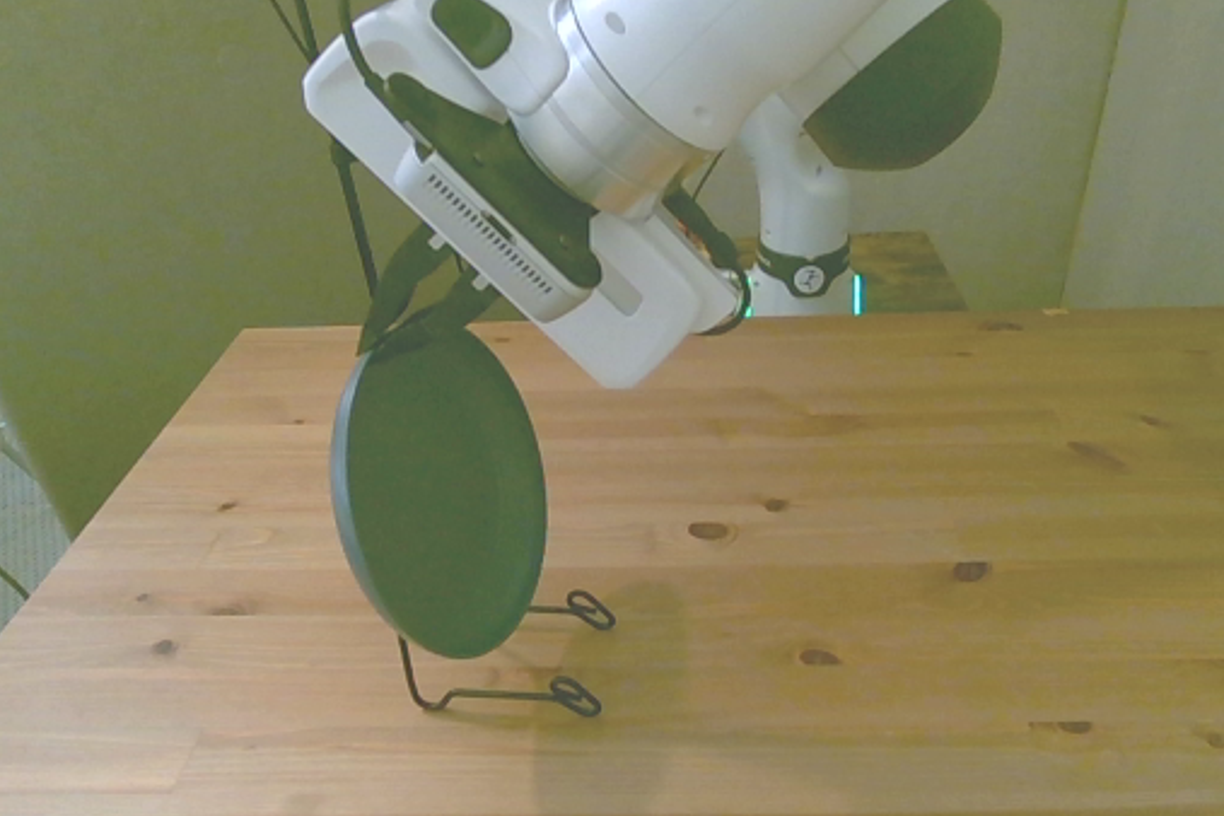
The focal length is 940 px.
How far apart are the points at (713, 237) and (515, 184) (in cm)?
9.0
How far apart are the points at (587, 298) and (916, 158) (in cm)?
16.6
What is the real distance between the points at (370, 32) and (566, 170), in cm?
9.8
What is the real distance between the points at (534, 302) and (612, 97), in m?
0.120
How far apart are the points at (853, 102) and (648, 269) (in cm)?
11.7
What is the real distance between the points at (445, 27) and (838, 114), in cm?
17.5
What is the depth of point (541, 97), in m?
0.364
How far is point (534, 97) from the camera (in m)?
0.364
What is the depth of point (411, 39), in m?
0.381
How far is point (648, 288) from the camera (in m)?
0.429
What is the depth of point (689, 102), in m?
0.355
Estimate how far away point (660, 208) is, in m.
0.419
